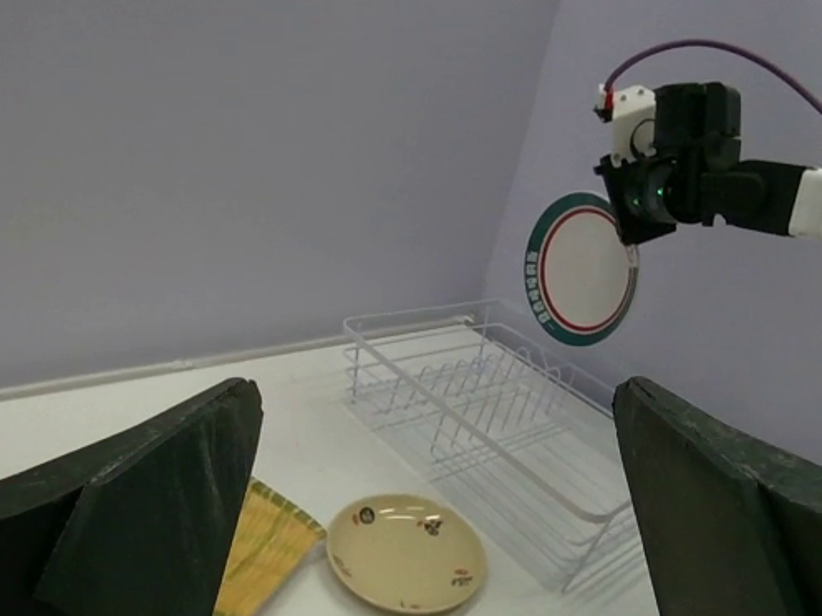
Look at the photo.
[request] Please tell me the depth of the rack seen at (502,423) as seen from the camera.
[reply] 884 mm.
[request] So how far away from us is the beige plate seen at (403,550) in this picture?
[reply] About 618 mm.
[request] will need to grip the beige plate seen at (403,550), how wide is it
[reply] Close to 149 mm.
